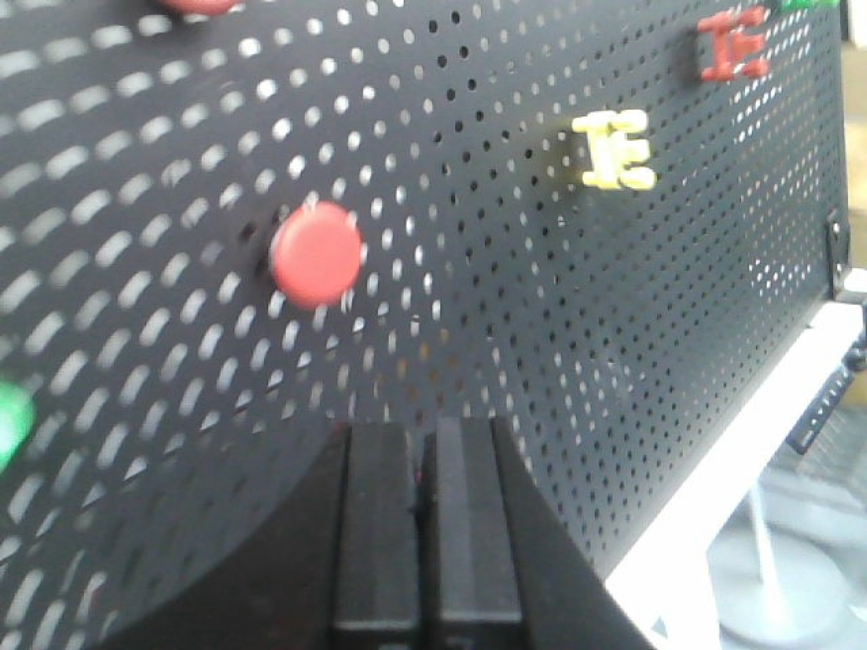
<question>Counting the red toggle switch and the red button seen at 317,244, how many lie further right in the image than the red button seen at 317,244: one or none?</question>
<answer>one</answer>
<question>Suppose you tipped the photo onto its side so its top edge faced right. Which of the red button seen at 317,244 or the red toggle switch would sit nearer the left edge?</question>
<answer>the red button</answer>
<question>If the camera moved only as far as the red button seen at 317,244 is away, would it still fall short of the red toggle switch?</question>
<answer>yes</answer>
<question>Raising the minimum range of a depth filter until one of the red toggle switch or the red button seen at 317,244 is dropped, which goes first?</question>
<answer>the red button</answer>
<question>A caption banner slides in from one edge of the photo. From which edge, bottom or top, must it come to cover the red button seen at 317,244 before the red toggle switch?</question>
<answer>bottom</answer>
<question>To reach the red toggle switch from the image centre, should the gripper move away from or towards the image's left edge?</question>
<answer>away from</answer>
